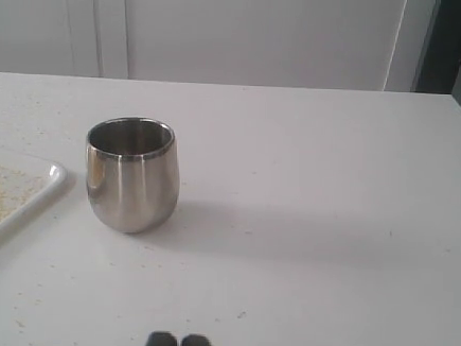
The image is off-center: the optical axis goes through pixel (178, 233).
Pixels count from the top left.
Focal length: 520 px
pos of the small steel cup relative to cam, x right, y down, z forward, in cm
(-4.6, -4.8, 41.8)

